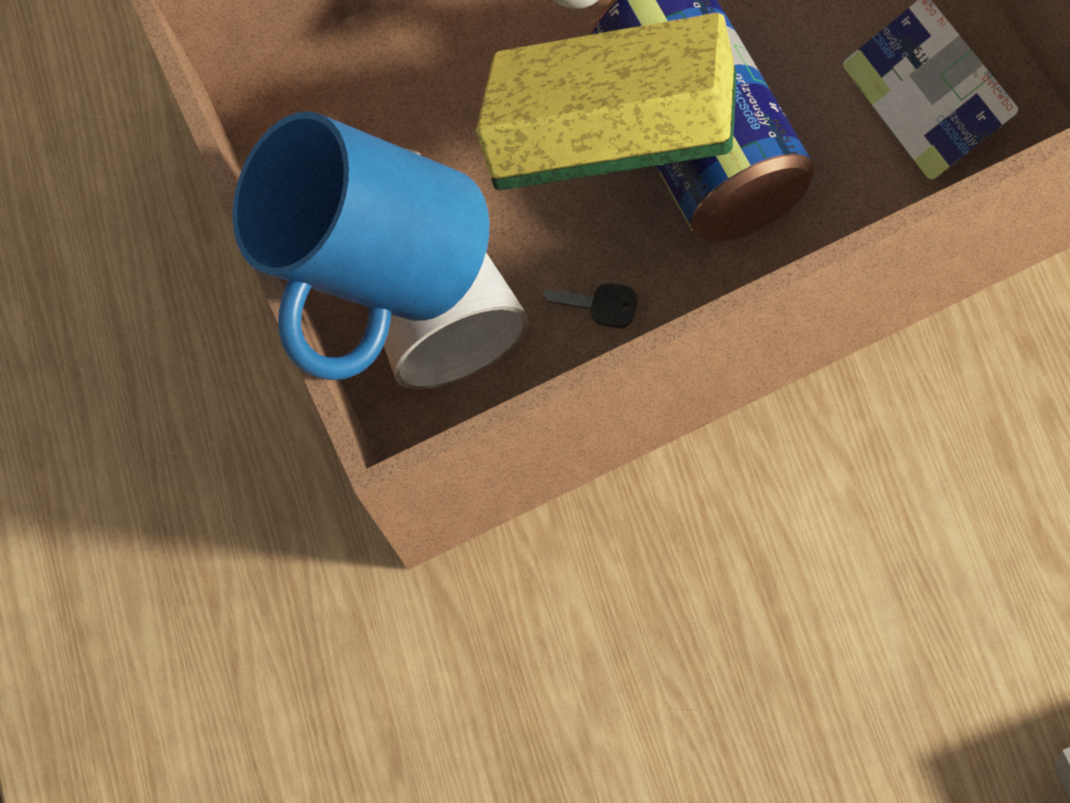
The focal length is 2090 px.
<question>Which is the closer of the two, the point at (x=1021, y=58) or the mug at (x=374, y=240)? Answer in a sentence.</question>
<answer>Between the point at (x=1021, y=58) and the mug at (x=374, y=240), the one that comes first in depth is the mug at (x=374, y=240).</answer>
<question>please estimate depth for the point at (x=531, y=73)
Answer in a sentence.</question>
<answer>The point at (x=531, y=73) is at a depth of 0.977 metres.</answer>
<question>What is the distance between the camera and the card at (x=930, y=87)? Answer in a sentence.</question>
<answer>Along the camera's viewing axis, the card at (x=930, y=87) is 1.034 metres out.</answer>
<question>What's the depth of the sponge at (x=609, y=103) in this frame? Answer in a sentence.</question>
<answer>From the look of it, the sponge at (x=609, y=103) is 0.938 metres from the camera.</answer>
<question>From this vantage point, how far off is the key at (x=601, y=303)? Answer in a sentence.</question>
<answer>In camera coordinates, the key at (x=601, y=303) has a depth of 1.032 metres.</answer>
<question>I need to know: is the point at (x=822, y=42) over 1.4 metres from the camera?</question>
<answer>no</answer>
